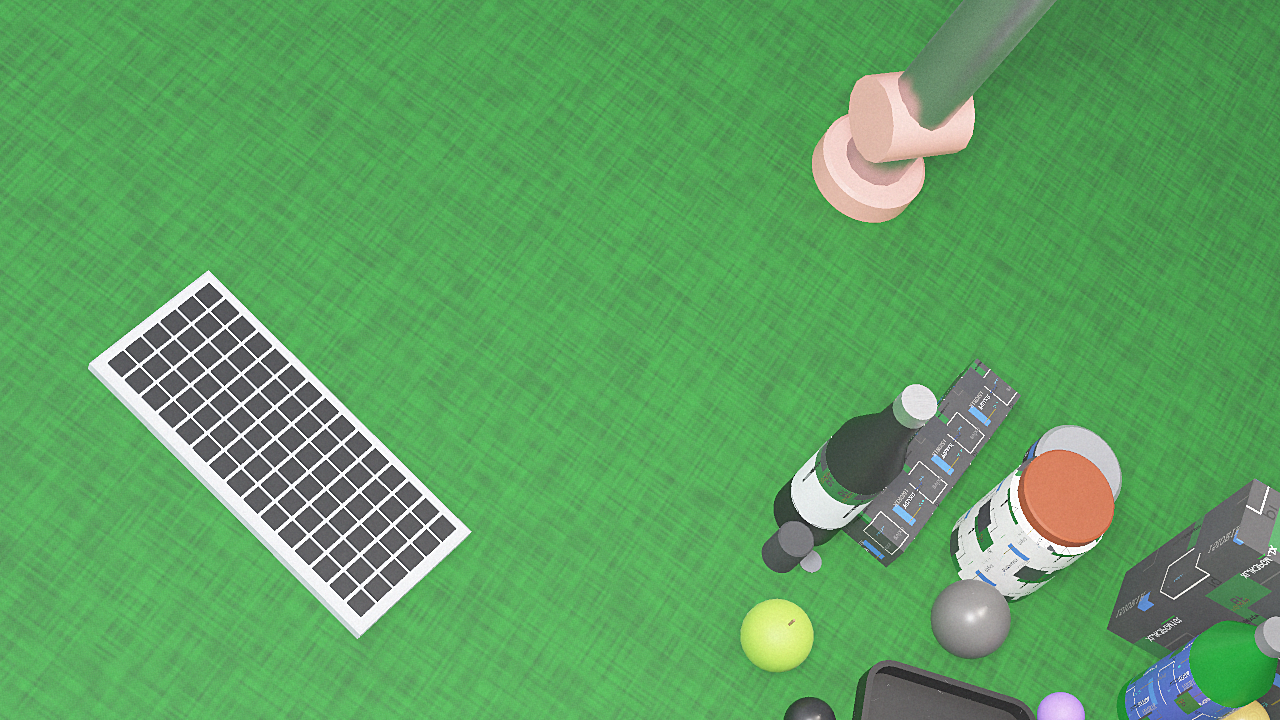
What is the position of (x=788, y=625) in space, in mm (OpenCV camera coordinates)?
(119, 213, 2013)

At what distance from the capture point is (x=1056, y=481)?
6.730ft

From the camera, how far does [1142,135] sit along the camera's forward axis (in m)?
2.434

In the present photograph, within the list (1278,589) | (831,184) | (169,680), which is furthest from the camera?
(831,184)

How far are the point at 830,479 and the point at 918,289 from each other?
31.1 centimetres

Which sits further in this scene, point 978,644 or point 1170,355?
point 1170,355

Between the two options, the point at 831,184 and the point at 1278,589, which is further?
the point at 831,184

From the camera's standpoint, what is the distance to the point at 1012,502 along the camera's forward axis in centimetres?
205.1

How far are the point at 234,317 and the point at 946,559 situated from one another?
25.16 inches

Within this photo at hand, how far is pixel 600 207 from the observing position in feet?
7.195

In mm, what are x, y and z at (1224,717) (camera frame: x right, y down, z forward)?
(481, 294, 2064)

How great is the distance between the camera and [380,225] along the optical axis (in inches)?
83.19

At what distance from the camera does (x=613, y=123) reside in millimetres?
2236

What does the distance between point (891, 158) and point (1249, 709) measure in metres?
0.561

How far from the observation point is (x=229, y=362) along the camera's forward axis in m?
1.997

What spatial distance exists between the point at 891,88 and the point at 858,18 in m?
0.236

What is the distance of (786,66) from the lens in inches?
91.64
